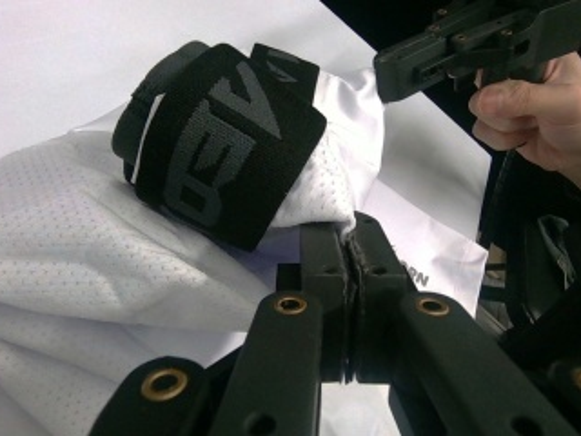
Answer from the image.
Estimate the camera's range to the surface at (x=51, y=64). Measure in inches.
7 inches

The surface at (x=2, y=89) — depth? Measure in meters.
0.17 meters

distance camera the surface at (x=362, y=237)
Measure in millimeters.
101 millimeters

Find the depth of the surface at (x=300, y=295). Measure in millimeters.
74 millimeters

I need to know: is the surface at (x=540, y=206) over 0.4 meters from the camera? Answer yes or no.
yes

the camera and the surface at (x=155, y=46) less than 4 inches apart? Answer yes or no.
no

